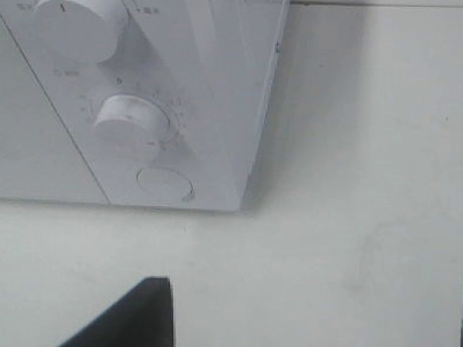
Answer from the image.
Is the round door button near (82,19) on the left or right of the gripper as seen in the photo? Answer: left
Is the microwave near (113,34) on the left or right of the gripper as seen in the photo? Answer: left
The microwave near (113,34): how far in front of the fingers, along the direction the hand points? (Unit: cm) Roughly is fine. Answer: 16
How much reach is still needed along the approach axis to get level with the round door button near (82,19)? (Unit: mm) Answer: 160
